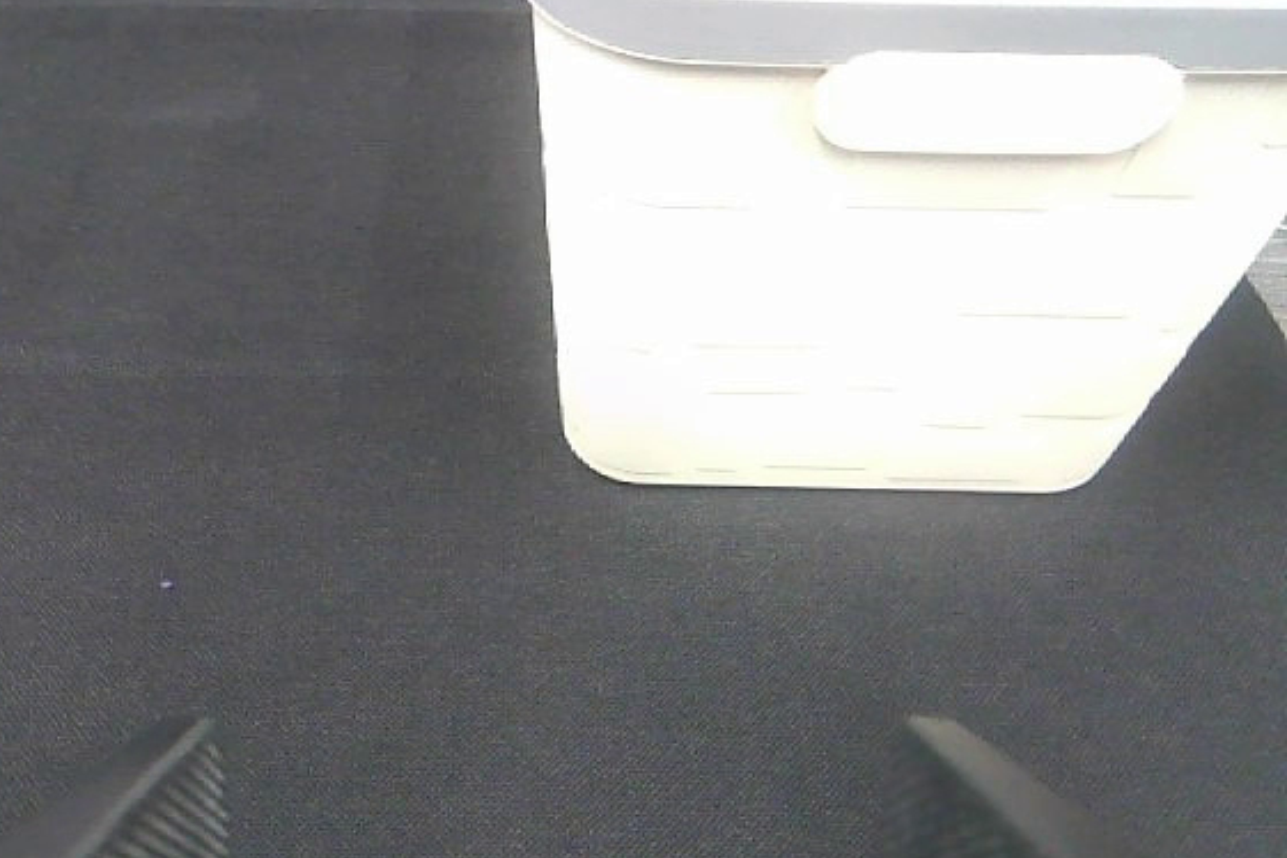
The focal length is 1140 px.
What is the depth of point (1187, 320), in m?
0.365
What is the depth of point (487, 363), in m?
0.496
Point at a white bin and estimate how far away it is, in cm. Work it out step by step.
Location: (898, 267)
Edge pixels: (549, 242), (1265, 242)
Size in the image = 1265 − 549 = 716 px
Physical size ≈ 21.0 cm
Depth = focal length × physical size / size in the image = 1140 × 21.0 / 716 = 33.4 cm
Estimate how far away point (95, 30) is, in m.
0.657
